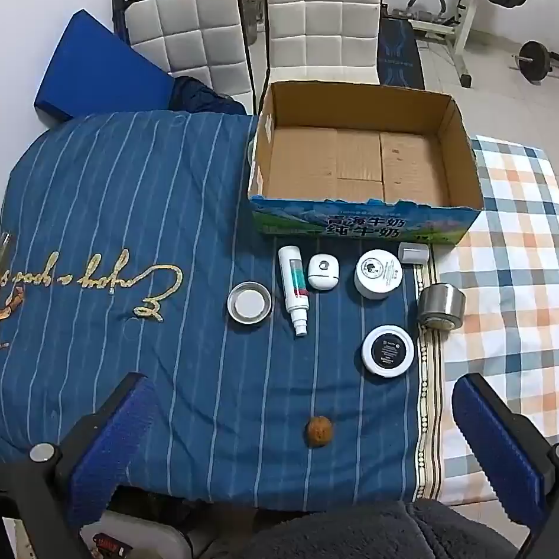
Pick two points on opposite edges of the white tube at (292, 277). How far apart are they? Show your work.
Real size ≈ 13.0 cm
Endpoints: (288, 246), (302, 335)
Apparent size = √((302 - 288)² + (335 - 246)²) = 90 px
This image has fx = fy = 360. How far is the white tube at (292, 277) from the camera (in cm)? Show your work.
Distance = focal length · real size / apparent size = 360 · 13.0 / 90 = 52.0 cm
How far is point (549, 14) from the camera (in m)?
1.54
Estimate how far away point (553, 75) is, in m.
1.88
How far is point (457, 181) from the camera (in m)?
0.55
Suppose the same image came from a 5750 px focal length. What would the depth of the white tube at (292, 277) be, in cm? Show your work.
Distance = focal length · real size / apparent size = 5750 · 13.0 / 90 = 830.6 cm
